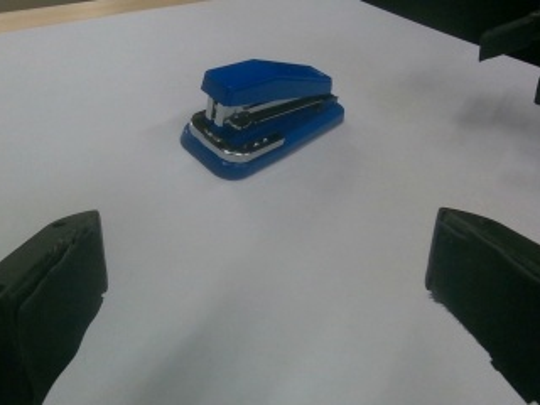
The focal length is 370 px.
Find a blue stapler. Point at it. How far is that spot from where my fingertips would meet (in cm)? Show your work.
Where the fingertips would meet: at (260, 227), depth: about 11.4 cm
Blue stapler: at (272, 105), depth: about 24.7 cm
Forward = object depth - fingertip depth = 24.7 - 11.4 = 13.3 cm
Right of the fingertips: about 1.9 cm
Down from the fingertips: about -7.3 cm
Straight-line distance = sqrt(forward^2 + right^2 + down^2) = sqrt(13.3^2 + 1.9^2 + (-7.3)^2) = 15.3 cm
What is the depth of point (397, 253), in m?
0.206
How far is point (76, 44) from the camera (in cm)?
32.7
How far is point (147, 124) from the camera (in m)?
0.259
